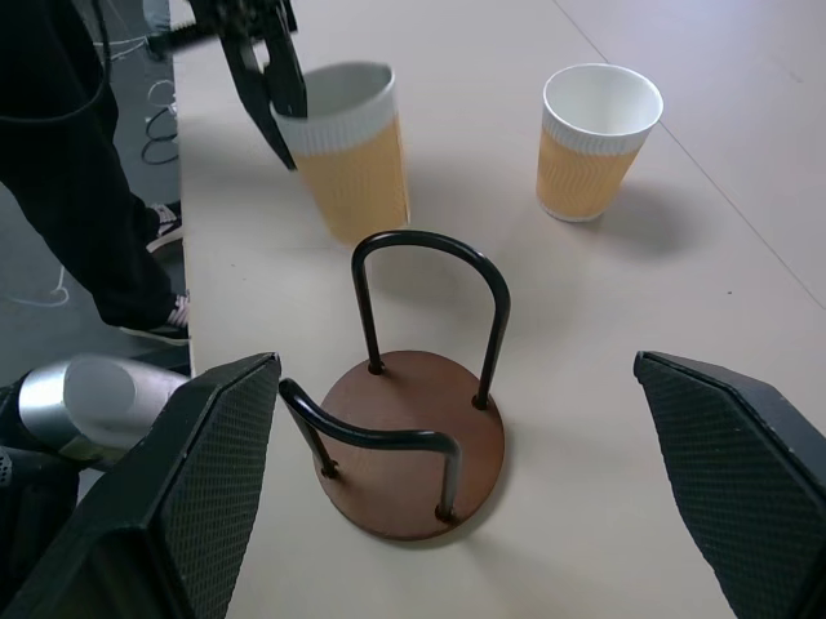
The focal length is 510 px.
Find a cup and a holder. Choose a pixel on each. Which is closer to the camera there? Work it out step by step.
Cup: pixel (603, 108), depth ≈ 33.3 cm
Holder: pixel (408, 477), depth ≈ 26.4 cm
Depths: 26.4 < 33.3
Closer to the camera: holder
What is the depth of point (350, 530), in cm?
25.6
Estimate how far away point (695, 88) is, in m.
0.43
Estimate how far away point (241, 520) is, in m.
0.08
